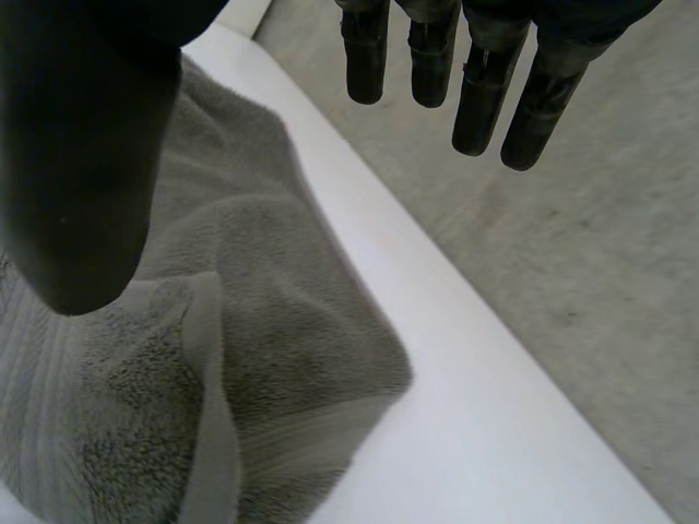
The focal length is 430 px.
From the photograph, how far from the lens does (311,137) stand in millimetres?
663

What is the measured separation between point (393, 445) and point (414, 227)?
1.302 feet

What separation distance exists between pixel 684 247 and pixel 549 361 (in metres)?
0.208

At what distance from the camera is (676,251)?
48.8 cm

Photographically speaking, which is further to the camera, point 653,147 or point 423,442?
point 653,147

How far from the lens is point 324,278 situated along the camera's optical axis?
41.3cm

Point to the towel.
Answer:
(217,329)

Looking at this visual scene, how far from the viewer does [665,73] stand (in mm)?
486

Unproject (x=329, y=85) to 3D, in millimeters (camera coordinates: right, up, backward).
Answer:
(-30, 312, -776)

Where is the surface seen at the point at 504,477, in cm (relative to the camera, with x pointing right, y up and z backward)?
(13.6, -18.8, -36.7)

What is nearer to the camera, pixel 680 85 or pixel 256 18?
pixel 680 85

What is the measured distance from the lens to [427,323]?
472 millimetres

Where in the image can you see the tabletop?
(471, 405)

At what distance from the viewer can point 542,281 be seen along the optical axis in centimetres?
57.6

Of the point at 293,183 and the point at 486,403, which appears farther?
the point at 293,183

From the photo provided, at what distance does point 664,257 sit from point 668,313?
66 millimetres

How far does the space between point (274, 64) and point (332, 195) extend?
42.3 cm

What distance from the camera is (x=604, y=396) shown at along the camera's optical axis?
536mm

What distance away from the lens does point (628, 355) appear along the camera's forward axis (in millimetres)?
519
